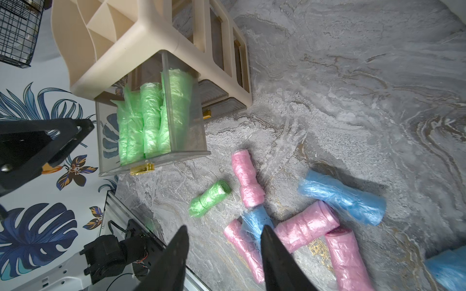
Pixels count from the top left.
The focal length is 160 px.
A hand reaching in from which edge of the photo is more likely to knock the pink roll near column 309, row 224, left or right?
Answer:
Right
From the camera's view, is it untrue that the green roll near column 217, row 192 is not to the right of the pink roll near column 309, row 224?
Answer:
No
